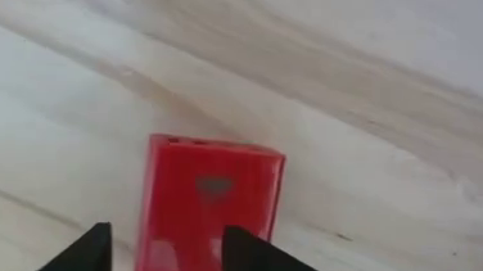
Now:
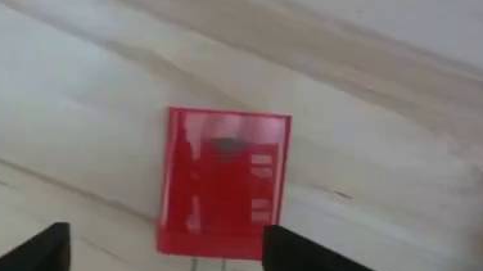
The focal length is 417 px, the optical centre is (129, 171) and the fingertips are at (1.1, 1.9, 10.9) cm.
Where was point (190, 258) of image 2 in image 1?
out of view
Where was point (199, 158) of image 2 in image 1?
[182, 196]
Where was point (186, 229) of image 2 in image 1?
out of view
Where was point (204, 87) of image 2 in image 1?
[195, 113]
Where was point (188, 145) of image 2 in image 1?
[171, 181]
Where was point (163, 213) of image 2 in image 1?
[142, 253]
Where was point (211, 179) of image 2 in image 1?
[194, 219]
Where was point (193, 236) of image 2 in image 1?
out of view
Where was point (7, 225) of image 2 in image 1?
out of view
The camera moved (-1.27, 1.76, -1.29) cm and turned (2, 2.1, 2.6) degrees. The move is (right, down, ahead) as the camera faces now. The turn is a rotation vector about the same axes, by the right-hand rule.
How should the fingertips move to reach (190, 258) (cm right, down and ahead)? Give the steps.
In image 1: out of view, so can't triangulate
Estimated depth ~ 18.3 cm
Right of the camera = (x - centre x) * depth / focal length = (190 - 129) * 18.3 / 417 = 2.7 cm
Down from the camera = (y - centre y) * depth / focal length = (258 - 171) * 18.3 / 417 = 3.8 cm
From the fingertips = (right, down, depth) - fingertips = (2.7, 3.8, 18.3) - (1.1, 1.9, 10.9) = (1.6, 1.9, 7.4) cm
Is that point where the fingertips would close? no
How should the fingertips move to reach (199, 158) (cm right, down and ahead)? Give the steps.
In image 1: (182, 196)
Lens distortion: small
Without the rotation = (182, 196) rotated by (-2, -2.1, -2.6) degrees = (168, 208)
Parallax in y = 208 - 158 = 50 px
Pixels from centre = 208 - 171 = 37 px
Depth = (focal length * move down - pixels from centre * move ahead) / parallax = (417 * 1.76 - 37 * (-1.29)) / 50 = (733.92 - (-47.73)) / 50 = 781.65 / 50 = 15.6 cm
Right of the camera = (x - centre x) * depth / focal length = (199 - 129) * 15.6 / 417 = 2.6 cm
Down from the camera = (y - centre y) * depth / focal length = (158 - 171) * 15.6 / 417 = -0.5 cm
From the fingertips = (right, down, depth) - fingertips = (2.6, -0.5, 15.6) - (1.1, 1.9, 10.9) = (1.5, -2.4, 4.7) cm
Is that point where the fingertips would close? no
